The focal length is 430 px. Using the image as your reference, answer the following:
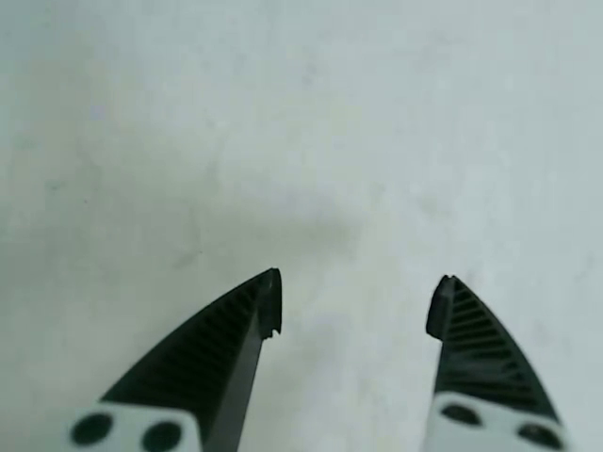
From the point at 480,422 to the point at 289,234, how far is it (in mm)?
105

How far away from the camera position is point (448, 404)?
3.20 inches

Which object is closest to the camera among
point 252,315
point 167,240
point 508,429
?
point 508,429

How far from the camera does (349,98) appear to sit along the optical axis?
18.0cm

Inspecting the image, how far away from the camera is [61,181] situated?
0.17 metres

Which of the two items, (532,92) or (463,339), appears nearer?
(463,339)

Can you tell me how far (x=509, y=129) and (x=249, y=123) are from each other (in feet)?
0.36

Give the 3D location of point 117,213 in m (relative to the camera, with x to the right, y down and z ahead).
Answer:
(-0.071, -0.003, 0.170)

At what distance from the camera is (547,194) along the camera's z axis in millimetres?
179

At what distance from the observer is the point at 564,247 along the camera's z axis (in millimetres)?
178

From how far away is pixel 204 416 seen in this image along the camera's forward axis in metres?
0.08

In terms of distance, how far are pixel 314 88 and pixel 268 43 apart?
26 millimetres

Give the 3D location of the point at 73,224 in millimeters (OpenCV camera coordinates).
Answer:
(-88, 2, 169)

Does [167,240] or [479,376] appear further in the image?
[167,240]

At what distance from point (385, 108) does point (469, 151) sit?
0.04m

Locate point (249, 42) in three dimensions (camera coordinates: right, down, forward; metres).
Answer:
(-0.020, -0.073, 0.177)

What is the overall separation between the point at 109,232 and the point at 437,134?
0.14 metres

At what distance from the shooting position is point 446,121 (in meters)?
0.18

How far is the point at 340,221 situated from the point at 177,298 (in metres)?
0.07

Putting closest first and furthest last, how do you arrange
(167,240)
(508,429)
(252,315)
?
(508,429), (252,315), (167,240)

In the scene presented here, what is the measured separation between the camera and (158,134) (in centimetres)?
17.3

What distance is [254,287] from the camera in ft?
0.41

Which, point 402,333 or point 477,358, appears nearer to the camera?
point 477,358
